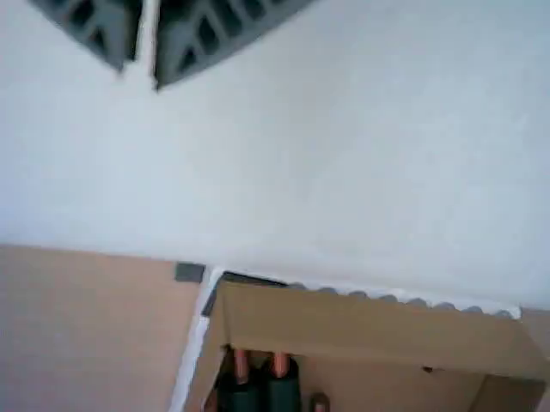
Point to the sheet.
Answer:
(361,146)

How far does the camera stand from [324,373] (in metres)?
0.274
